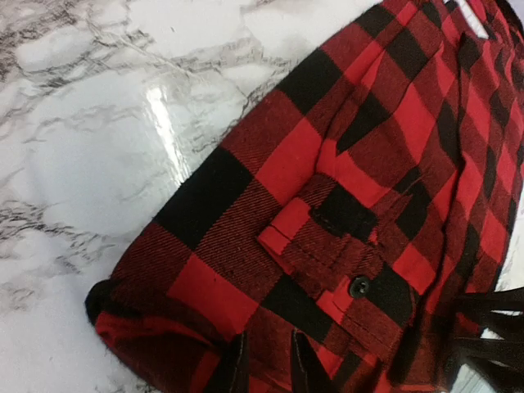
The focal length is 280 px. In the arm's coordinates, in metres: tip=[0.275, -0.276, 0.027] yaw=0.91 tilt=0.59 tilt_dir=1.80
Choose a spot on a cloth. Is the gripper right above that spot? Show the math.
Cloth: pixel (354, 206)
Going straight down, the gripper lands at: (254, 328)
Offset right in the image ≈ 0.047 m
Offset up in the image ≈ 0.050 m
Image right, in the arm's axes = (cos(yaw), sin(yaw)) = (cos(0.91), sin(0.91)) = (0.614, 0.790)
Image up, in the arm's axes = (-sin(yaw), cos(yaw)) = (-0.790, 0.614)
Move = offset right · image right + offset up · image up = 0.047 · (0.614, 0.790) + 0.050 · (-0.790, 0.614) = (-0.011, 0.068) m
Target = tip + move = (0.275, -0.276) + (-0.011, 0.068) = (0.264, -0.208) m
Distance to move = √((-0.011)² + 0.068²) = 0.069 m
Lined up (within 0.02 m)? 0.069 ≥ 0.02, so no
